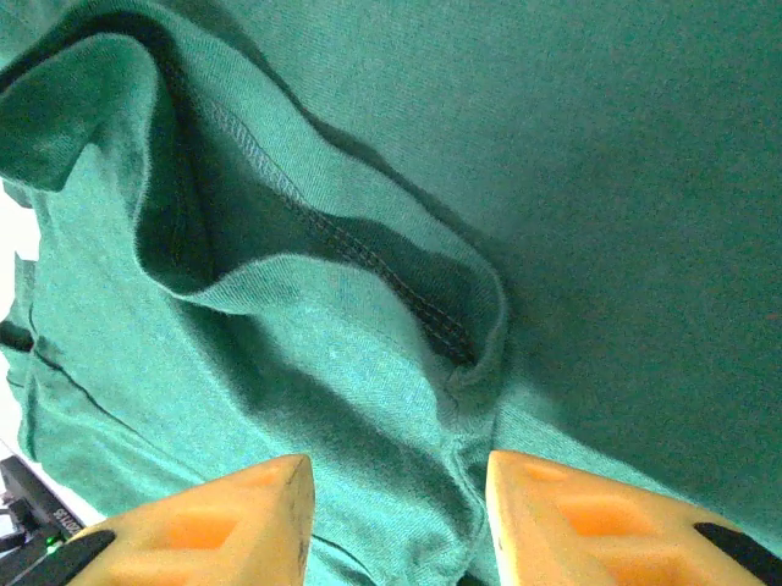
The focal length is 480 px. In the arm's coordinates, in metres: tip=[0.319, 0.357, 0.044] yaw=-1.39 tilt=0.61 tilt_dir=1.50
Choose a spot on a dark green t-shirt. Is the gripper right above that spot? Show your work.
Dark green t-shirt: at (392, 241)
Where the gripper would land: (443, 431)
Offset right in the image ≈ -0.017 m
Offset up in the image ≈ 0.041 m
Image right, in the arm's axes = (cos(yaw), sin(yaw)) = (cos(-1.39), sin(-1.39)) = (0.180, -0.984)
Image up, in the arm's axes = (-sin(yaw), cos(yaw)) = (0.984, 0.180)
Move = offset right × image right + offset up × image up = -0.017 × (0.180, -0.984) + 0.041 × (0.984, 0.180) = (0.037, 0.024) m
Target = tip + move = (0.319, 0.357) + (0.037, 0.024) = (0.356, 0.381) m
Distance to move = √(0.037² + 0.024²) = 0.044 m
Lined up (within 0.02 m)? 0.044 ≥ 0.02, so no
